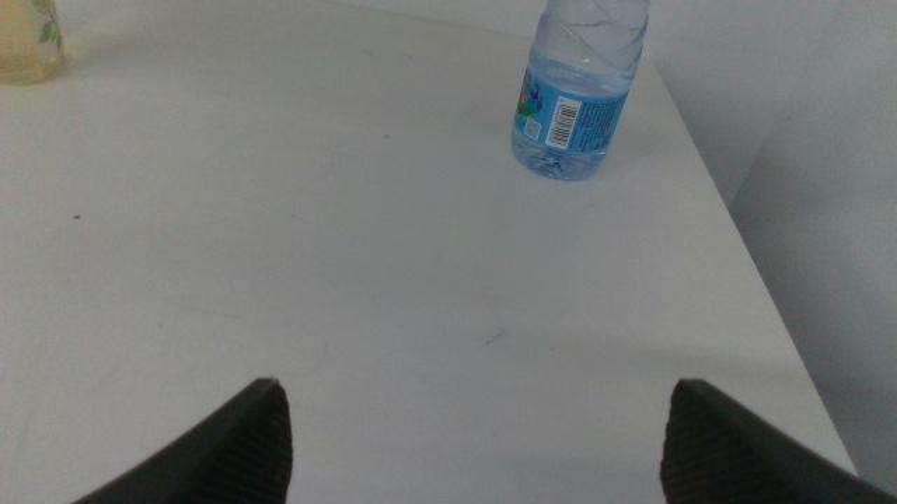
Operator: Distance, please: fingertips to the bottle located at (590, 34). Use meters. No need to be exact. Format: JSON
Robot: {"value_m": 0.31}
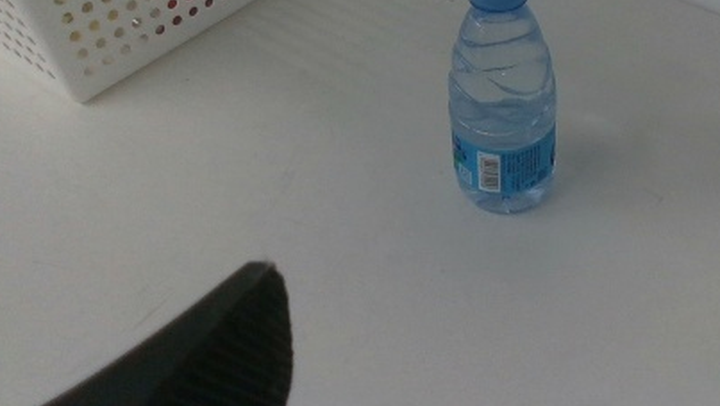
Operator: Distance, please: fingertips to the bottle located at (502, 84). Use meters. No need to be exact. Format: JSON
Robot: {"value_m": 0.33}
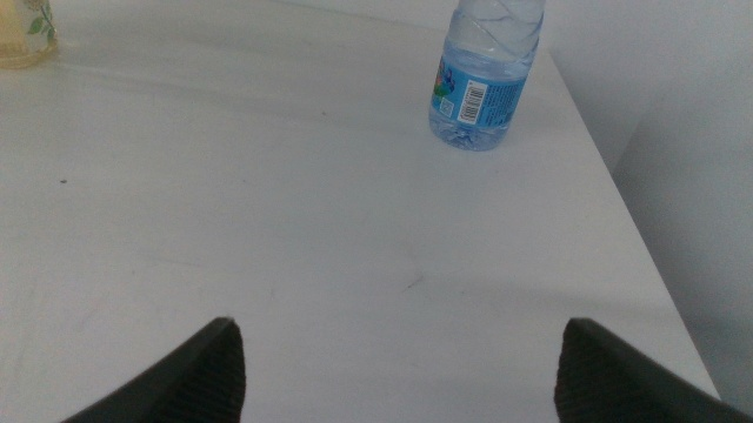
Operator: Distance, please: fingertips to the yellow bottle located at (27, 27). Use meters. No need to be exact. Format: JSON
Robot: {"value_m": 0.41}
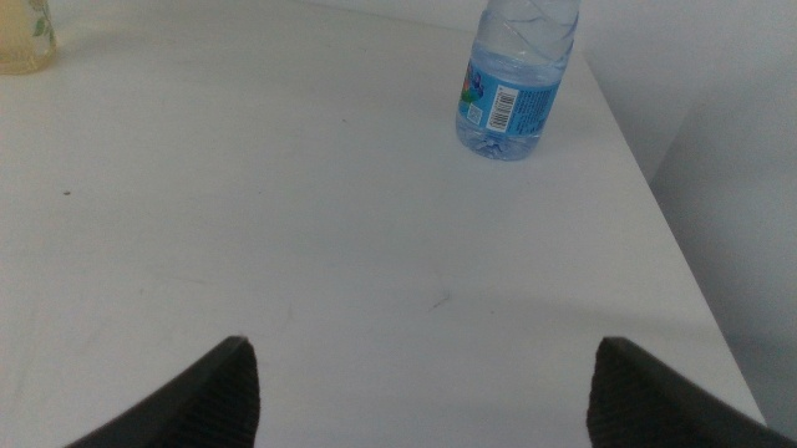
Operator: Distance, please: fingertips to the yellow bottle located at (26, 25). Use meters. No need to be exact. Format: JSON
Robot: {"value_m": 0.41}
